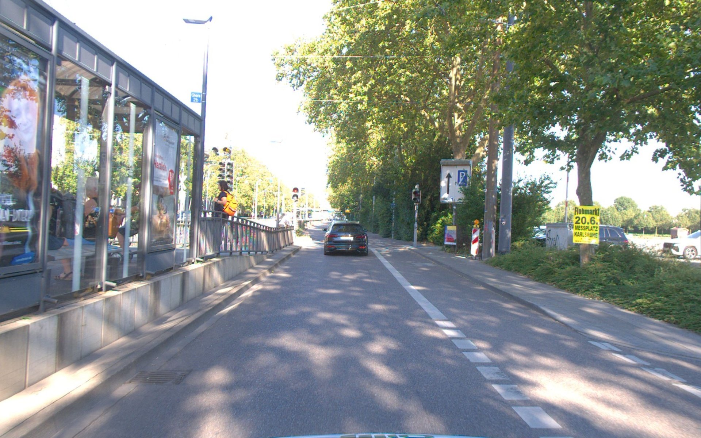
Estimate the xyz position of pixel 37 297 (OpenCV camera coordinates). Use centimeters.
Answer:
(-275, 67, 508)

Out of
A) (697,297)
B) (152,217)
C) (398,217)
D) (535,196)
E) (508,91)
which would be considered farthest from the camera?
(398,217)

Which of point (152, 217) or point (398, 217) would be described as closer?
point (152, 217)

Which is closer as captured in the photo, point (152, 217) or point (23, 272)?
point (23, 272)

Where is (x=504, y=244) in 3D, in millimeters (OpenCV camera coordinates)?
(5641, 1032, 22414)

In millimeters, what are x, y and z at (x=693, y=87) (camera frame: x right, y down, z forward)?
(5920, -2149, 10364)

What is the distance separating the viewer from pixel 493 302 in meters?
11.9

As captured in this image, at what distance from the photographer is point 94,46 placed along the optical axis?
6289 mm

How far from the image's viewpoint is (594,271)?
1392 cm

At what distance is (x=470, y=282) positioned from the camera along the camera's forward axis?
51.8 ft

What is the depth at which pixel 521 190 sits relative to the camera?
25049 millimetres

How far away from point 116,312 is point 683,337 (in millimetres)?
7771

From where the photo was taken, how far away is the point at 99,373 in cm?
555

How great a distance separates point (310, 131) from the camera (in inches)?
1210

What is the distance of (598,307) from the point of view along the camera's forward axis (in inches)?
439

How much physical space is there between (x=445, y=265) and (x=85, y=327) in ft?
51.1

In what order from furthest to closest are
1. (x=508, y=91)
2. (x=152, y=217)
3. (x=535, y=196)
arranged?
(x=535, y=196) > (x=508, y=91) > (x=152, y=217)

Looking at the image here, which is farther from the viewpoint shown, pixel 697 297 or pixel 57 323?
pixel 697 297

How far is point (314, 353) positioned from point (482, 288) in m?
8.02

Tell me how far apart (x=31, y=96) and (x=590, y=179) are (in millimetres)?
13257

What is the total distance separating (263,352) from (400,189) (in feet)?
128

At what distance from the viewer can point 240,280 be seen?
45.7ft

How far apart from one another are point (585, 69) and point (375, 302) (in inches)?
242
